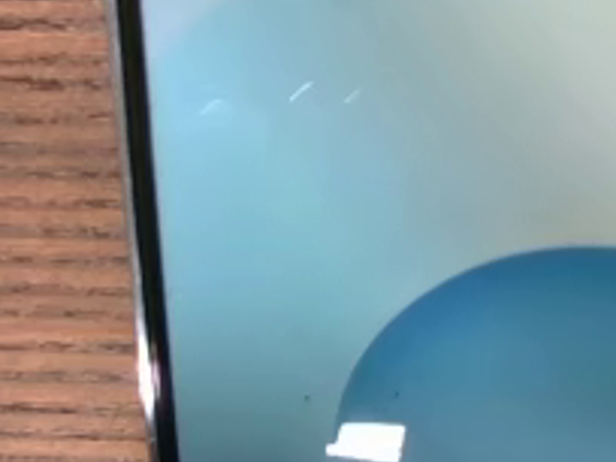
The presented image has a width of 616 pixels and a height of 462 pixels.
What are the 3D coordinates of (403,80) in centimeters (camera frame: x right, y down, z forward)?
(0.6, -1.0, 6.4)

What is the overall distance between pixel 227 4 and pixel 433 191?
0.057 ft

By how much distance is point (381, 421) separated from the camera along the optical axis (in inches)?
2.92

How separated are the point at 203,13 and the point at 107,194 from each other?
0.02 metres

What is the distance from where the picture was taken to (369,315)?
0.233 feet

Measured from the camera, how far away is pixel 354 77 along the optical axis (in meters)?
0.07

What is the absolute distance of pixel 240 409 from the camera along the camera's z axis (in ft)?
0.25

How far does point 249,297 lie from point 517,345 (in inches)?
0.76

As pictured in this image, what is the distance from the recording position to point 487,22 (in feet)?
0.20

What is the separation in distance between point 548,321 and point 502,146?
0.01 metres

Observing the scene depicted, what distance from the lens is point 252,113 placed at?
2.66 inches

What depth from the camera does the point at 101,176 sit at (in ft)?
0.27

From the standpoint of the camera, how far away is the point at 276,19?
0.07 m

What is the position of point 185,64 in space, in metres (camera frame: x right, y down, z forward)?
(-0.007, -0.011, 0.068)

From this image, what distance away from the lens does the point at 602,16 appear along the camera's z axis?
5.9 cm

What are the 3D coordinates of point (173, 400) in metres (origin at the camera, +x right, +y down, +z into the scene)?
(-0.010, 0.013, 0.078)

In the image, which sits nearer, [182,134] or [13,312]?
[182,134]
